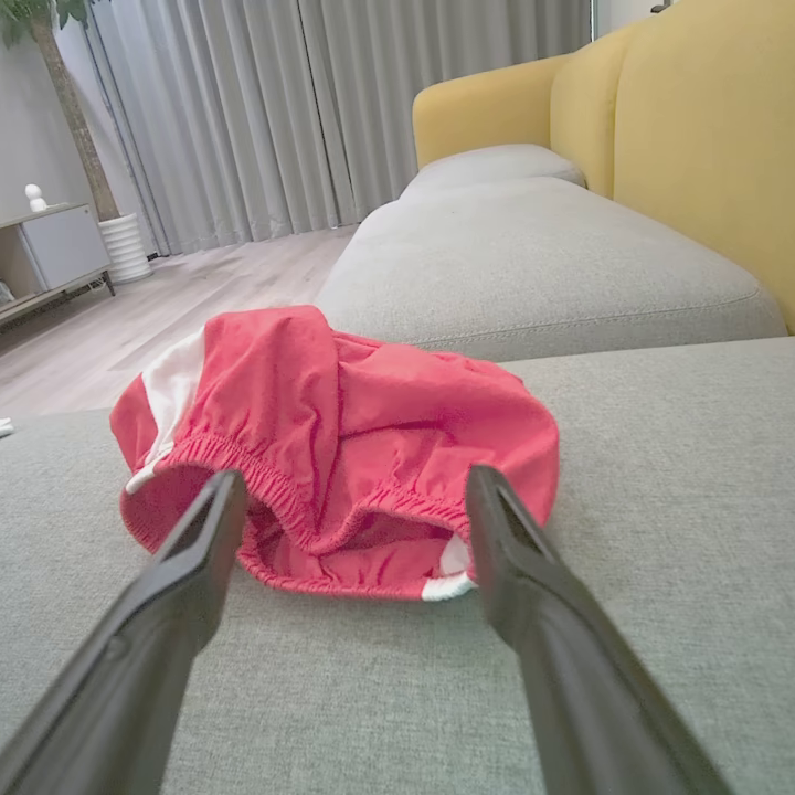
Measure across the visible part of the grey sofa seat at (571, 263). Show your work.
Physical span ~ 50.5 cm
Edges: (324, 286), (712, 251)
Span in pixels = sqrt((712 - 324)**2 + (286 - 251)**2) = 390 px
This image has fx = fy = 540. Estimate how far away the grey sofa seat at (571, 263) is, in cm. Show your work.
Depth = focal length * physical span / span in pixels = 540 * 50.5 / 390 = 69.9 cm
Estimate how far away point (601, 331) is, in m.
0.565
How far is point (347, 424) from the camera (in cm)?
24.9
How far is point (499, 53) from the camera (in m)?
3.033
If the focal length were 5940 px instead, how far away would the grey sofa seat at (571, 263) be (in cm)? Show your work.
Depth = focal length * physical span / span in pixels = 5940 * 50.5 / 390 = 769.2 cm
